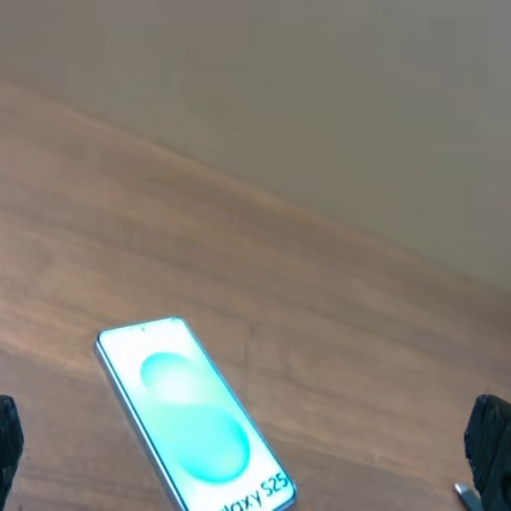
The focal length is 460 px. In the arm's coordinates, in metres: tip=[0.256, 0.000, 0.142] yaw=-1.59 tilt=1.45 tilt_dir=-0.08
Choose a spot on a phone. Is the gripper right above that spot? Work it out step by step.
Phone: pixel (193, 426)
Spot straight below the gripper: below the image
Offset right in the image ≈ 0.038 m
Offset up in the image ≈ 0.111 m
Image right, in the arm's axes = (cos(yaw), sin(yaw)) = (cos(-1.59), sin(-1.59)) = (-0.019, -1.000)
Image up, in the arm's axes = (-sin(yaw), cos(yaw)) = (1.000, -0.019)
Move = offset right × image right + offset up × image up = 0.038 × (-0.019, -1.000) + 0.111 × (1.000, -0.019) = (0.110, -0.040) m
Goal = tip + move = (0.256, 0.000) + (0.110, -0.040) = (0.366, -0.040) m
Distance to move = √(0.110² + (-0.040)²) = 0.117 m
Lined up (within 0.02 m)? 0.117 ≥ 0.02, so no
